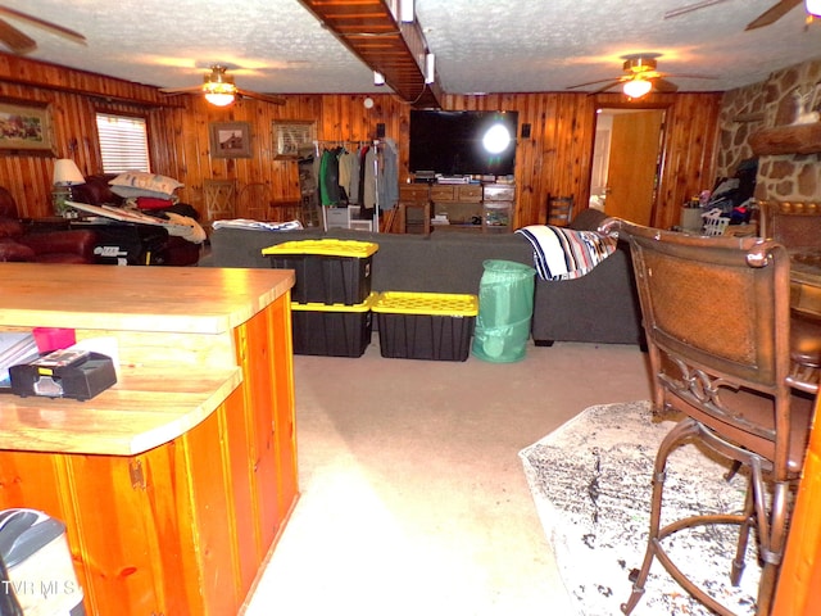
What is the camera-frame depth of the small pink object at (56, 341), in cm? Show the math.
Edges: (35, 342), (75, 332)
Actual size parallel to the image plane ≈ 9.7 cm
Size in pixels = √((75 - 35)² + (342 - 332)²) = 41 px
Focal length ≈ 510 px
Distance from the camera = focal length · actual size / size in pixels = 510 · 9.7 / 41 = 120.7 cm
